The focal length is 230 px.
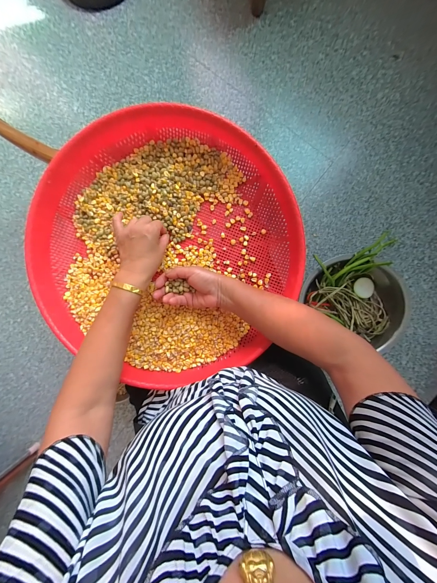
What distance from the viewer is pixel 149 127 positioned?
398 mm

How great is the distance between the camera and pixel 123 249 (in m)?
0.362

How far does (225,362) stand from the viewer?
0.423 metres

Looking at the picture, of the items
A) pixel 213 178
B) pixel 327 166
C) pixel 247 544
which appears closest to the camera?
pixel 247 544

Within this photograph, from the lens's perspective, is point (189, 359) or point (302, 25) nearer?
point (189, 359)

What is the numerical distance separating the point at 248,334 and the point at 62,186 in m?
0.438

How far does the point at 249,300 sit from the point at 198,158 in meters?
0.277

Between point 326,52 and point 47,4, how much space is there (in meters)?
1.027

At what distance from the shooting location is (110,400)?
31.2 cm

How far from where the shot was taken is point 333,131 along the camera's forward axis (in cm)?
79.2

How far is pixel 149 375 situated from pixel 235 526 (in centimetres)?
28.8

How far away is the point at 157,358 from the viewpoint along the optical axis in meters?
0.431

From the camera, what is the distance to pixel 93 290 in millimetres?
439

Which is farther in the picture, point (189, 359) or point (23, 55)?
point (23, 55)

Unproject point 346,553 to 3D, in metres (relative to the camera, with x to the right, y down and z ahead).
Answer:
(0.084, 0.172, 0.148)

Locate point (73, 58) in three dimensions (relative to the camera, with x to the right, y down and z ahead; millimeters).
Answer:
(-540, -866, 841)

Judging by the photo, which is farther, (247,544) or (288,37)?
(288,37)

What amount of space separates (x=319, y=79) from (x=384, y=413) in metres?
1.044

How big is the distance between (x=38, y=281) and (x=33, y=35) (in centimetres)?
110.7

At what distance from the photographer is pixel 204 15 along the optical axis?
2.599ft

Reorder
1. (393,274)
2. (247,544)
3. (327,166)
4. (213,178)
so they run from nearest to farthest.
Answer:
(247,544)
(213,178)
(393,274)
(327,166)

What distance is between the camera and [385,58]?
753mm

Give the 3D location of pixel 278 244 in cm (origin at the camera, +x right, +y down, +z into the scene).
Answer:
(11.3, -8.9, 42.7)
